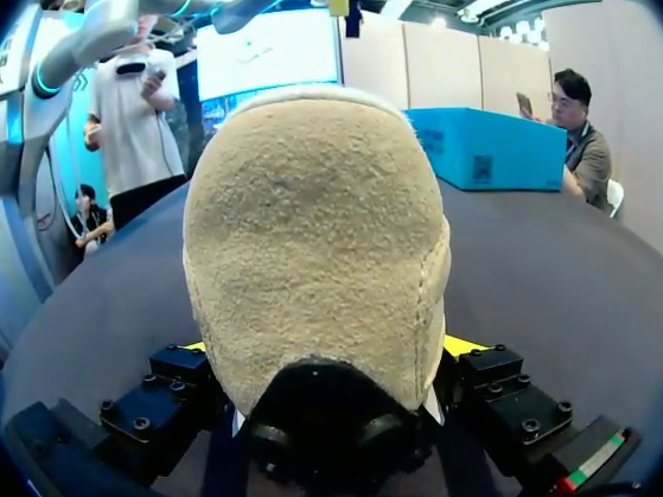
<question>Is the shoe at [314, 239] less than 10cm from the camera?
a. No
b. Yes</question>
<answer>b</answer>
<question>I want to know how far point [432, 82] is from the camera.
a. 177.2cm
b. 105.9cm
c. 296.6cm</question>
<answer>a</answer>
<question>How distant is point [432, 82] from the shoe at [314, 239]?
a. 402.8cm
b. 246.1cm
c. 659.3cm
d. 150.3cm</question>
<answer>b</answer>
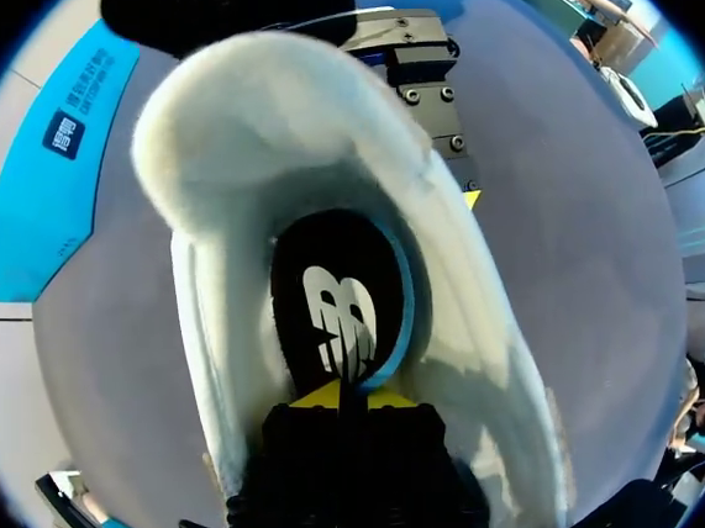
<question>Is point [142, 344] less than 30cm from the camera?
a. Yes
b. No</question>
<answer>a</answer>
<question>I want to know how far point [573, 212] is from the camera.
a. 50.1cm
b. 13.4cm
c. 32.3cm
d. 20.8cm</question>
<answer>b</answer>
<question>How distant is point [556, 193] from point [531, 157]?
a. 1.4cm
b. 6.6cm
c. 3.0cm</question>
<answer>c</answer>
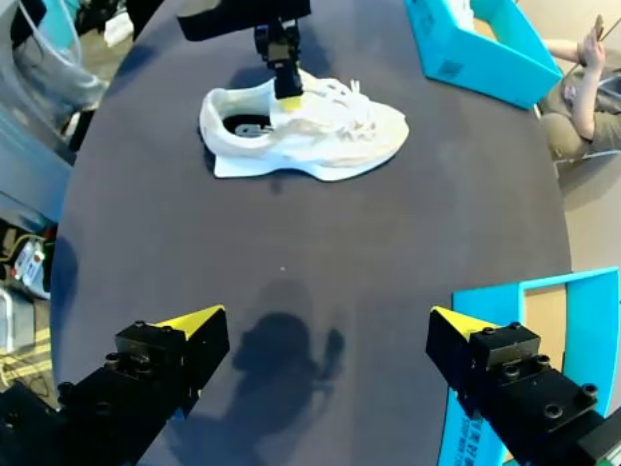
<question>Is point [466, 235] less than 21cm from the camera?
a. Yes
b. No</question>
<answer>b</answer>
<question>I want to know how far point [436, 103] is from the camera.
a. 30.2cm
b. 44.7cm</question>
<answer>b</answer>
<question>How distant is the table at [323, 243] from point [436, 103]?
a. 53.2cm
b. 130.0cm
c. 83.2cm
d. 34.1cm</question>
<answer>d</answer>
